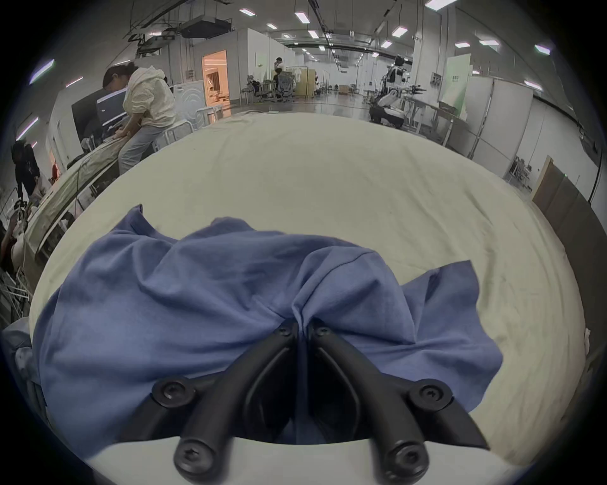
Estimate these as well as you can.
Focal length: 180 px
Does the camera see the surface at (182,202) from a shorter distance than the surface at (200,149)?
=> Yes
Estimate the camera's range to the surface at (262,131). Tell me briefly.
=> The depth is 43.7 centimetres.
How far back from the lens is the surface at (160,177)? Tell me briefly.
=> It's 27.4 centimetres away.
What distance separates the surface at (406,270) from the camera? Tell me briefly.
=> Roughly 16.9 centimetres from the viewpoint.
Let me check the distance from the surface at (285,220) to the surface at (406,270). Tell me briefly.
=> The distance is about 14.0 centimetres.
Give me the range from the camera to the surface at (461,235). Tell me briefly.
=> Looks like 18.2 centimetres.
Say whether the surface at (285,220) is located less than 11 centimetres from the camera that shot this.
=> No
